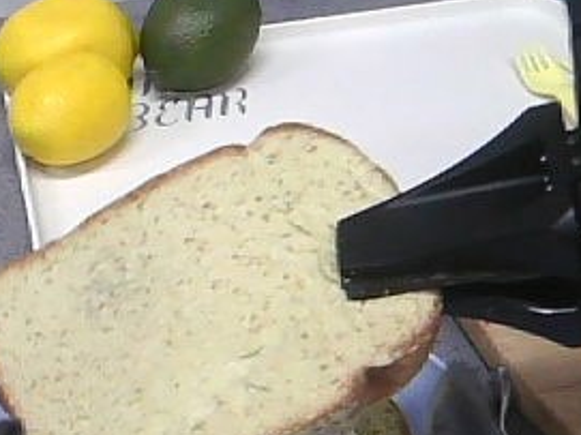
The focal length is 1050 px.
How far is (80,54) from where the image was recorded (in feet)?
1.90

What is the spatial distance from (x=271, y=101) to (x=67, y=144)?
0.458ft

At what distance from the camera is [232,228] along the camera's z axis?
0.33 m

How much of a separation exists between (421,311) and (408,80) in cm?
38.1

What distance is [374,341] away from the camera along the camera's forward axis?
0.30m

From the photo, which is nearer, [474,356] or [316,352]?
[316,352]

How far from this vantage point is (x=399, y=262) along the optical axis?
0.974ft

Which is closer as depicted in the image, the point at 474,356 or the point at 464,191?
the point at 464,191

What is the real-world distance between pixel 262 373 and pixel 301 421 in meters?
0.02

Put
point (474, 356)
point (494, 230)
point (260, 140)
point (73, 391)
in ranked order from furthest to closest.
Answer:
1. point (474, 356)
2. point (260, 140)
3. point (73, 391)
4. point (494, 230)

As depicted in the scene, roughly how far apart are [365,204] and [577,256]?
73mm

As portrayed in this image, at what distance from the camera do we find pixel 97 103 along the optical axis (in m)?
0.56

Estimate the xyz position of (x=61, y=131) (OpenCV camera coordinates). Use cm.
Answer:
(-12.1, -4.5, 55.3)

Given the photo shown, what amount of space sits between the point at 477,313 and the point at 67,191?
0.31 meters

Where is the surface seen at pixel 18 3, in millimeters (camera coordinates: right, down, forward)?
(-191, -150, 740)

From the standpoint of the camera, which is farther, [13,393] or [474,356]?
[474,356]

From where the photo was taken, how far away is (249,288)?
1.041 feet

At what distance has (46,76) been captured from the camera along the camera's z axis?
0.56m

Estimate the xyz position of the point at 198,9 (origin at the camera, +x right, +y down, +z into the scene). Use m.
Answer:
(-0.054, -0.120, 0.614)

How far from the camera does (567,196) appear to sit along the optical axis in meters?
0.28

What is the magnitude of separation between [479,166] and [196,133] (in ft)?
1.08

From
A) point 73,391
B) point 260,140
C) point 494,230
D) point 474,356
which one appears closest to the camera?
point 494,230

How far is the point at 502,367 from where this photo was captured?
444 mm
